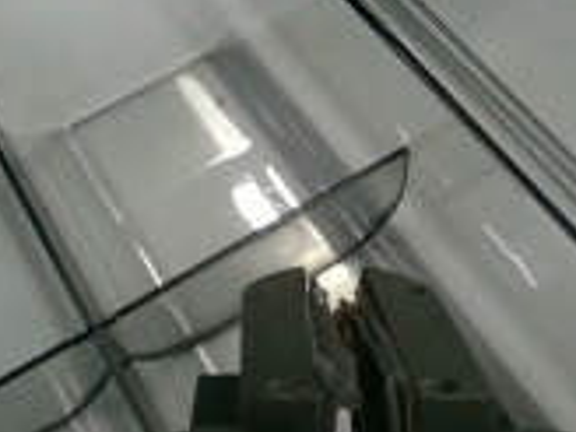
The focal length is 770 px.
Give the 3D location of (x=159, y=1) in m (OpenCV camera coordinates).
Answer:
(-0.025, -0.042, 0.155)

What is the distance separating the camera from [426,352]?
81mm

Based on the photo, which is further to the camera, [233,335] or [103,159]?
[103,159]

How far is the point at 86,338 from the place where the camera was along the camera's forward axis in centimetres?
11.8

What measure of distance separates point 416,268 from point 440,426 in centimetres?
7.2

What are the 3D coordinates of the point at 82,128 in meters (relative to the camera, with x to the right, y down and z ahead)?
(-0.045, -0.019, 0.167)

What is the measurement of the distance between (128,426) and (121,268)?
0.032 metres

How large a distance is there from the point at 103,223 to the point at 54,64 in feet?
0.105

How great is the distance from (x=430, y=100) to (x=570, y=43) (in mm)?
34

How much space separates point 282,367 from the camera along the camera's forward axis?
80 mm

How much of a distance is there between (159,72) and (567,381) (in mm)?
105

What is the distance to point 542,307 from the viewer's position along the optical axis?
5.49 inches

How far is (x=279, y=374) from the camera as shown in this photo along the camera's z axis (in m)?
0.079

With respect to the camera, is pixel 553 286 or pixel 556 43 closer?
pixel 553 286

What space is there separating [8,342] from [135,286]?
0.026 metres

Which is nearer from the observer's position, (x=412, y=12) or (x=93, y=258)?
(x=93, y=258)

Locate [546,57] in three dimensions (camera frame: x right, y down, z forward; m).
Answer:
(0.056, -0.034, 0.170)

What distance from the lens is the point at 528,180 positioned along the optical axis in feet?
0.494

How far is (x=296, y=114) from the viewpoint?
165 millimetres

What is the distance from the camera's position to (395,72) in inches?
6.68

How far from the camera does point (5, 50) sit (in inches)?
5.61
